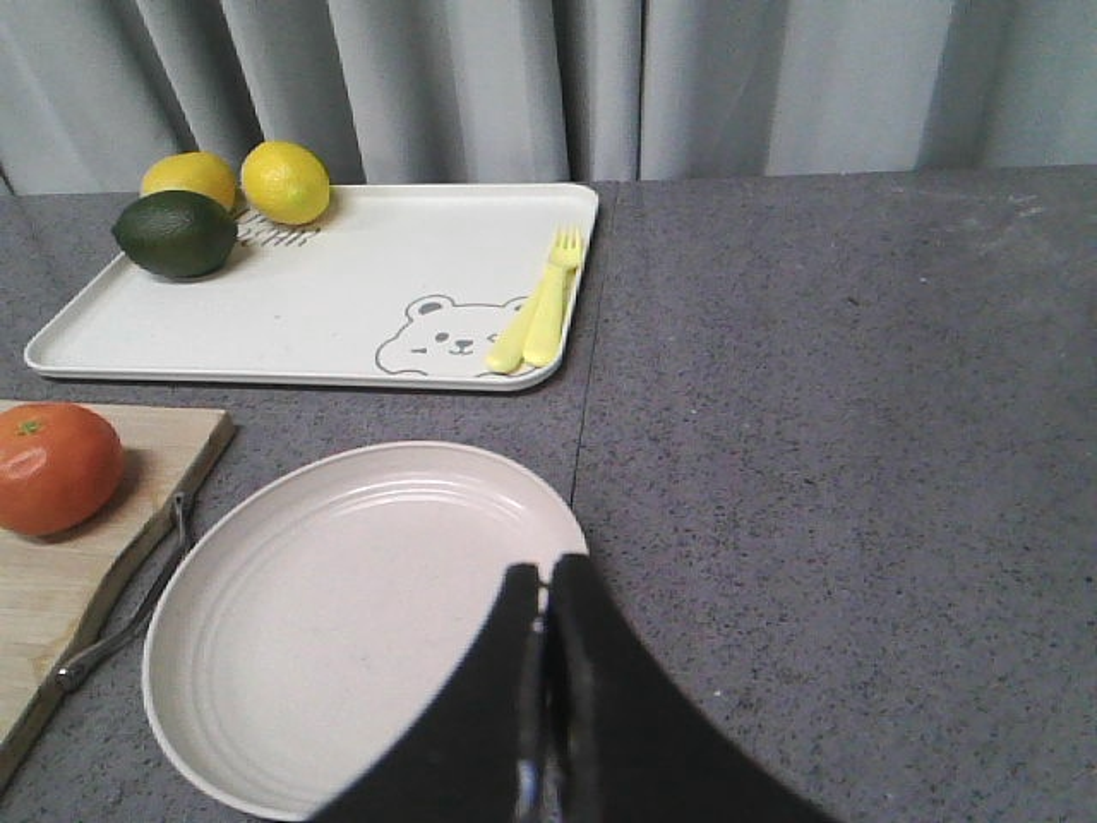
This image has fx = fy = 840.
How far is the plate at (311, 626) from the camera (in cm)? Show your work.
Real size ≈ 19.6 cm
Edges: (174, 763), (488, 451)
Apparent size = √((488 - 174)² + (763 - 451)²) = 443 px
Distance from the camera = focal length × real size / apparent size = 840 × 19.6 / 443 = 37.2 cm
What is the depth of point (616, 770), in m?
0.067
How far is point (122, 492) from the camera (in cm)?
46.5
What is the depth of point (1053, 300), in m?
0.541
